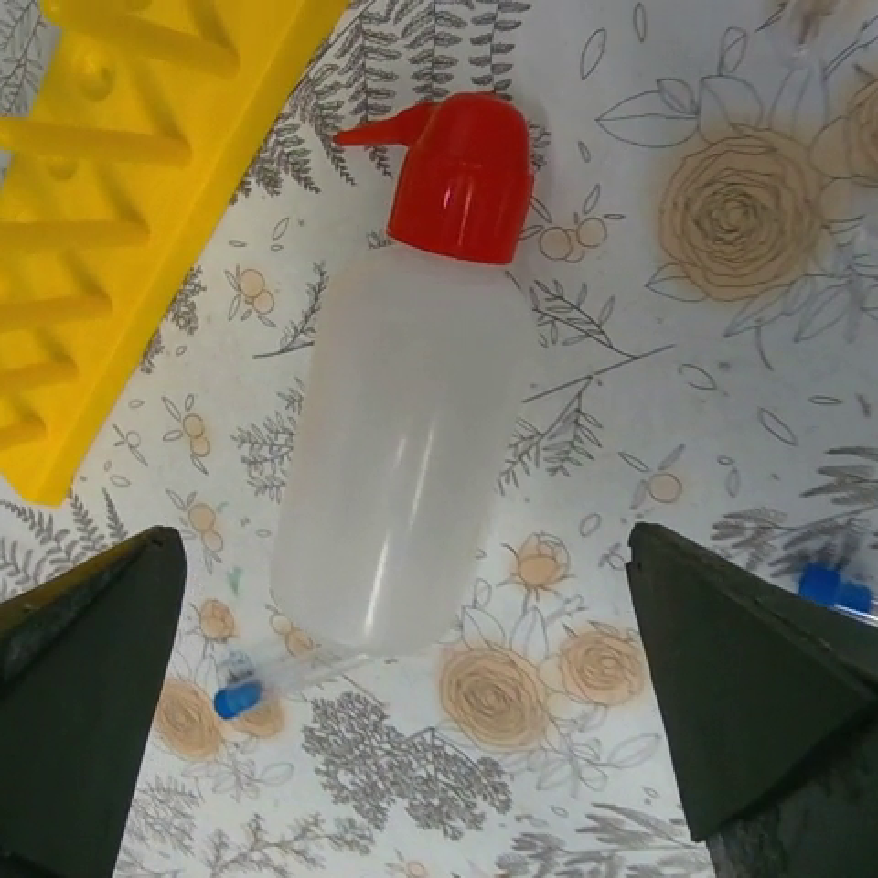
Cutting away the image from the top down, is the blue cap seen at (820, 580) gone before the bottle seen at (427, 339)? no
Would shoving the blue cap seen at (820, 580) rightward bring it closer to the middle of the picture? no
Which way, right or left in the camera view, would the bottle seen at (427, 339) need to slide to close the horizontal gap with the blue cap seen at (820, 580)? right
